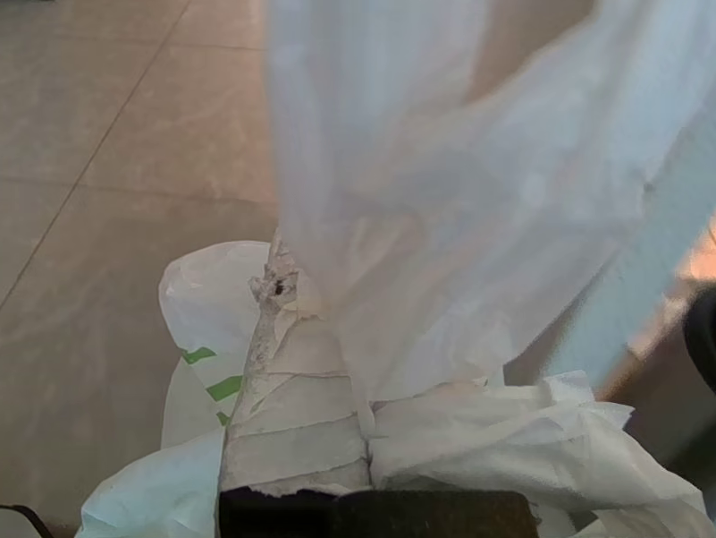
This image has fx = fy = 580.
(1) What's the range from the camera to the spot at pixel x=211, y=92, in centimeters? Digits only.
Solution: 135.3
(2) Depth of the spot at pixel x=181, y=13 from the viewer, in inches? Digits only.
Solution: 64.0
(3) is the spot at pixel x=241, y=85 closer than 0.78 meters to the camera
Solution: Nope
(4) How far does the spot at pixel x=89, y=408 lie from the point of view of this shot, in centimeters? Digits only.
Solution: 77.3
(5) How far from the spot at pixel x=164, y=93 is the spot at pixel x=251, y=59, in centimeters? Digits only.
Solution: 24.7
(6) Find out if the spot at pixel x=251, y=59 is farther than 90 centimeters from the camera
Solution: Yep
